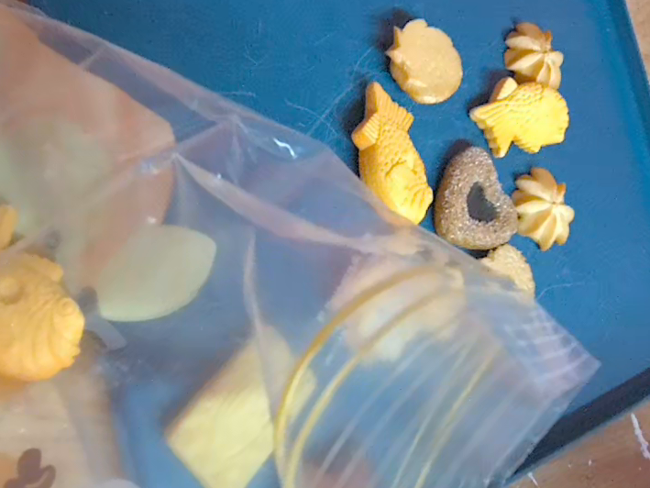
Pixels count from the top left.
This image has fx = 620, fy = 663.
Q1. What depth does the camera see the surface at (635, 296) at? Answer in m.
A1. Somewhere near 0.386 metres.

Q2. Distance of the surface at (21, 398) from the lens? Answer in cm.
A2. Roughly 19.5 centimetres.

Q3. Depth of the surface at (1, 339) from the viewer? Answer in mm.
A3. The depth is 185 millimetres.

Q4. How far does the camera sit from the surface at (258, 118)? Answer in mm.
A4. The surface at (258, 118) sits about 262 millimetres away.

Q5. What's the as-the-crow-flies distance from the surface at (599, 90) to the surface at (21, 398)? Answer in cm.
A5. I get 37.6 centimetres.

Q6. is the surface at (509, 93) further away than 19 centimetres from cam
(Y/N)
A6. Y

